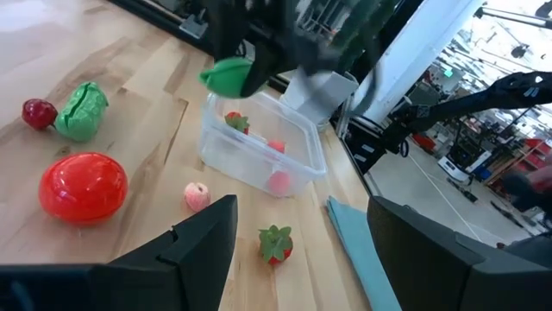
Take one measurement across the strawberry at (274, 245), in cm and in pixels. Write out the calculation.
Physical size: about 3.4 cm
Edges: (259, 246), (292, 244)
Size in pixels = sqrt((292 - 259)^2 + (246 - 244)^2) = 33 px
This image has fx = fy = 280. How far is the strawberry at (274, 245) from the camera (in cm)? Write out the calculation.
Distance from the camera = focal length * physical size / size in pixels = 280 * 3.4 / 33 = 28.8 cm
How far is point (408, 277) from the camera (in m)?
0.079
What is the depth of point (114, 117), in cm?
32.8
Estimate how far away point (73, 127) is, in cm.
26.1
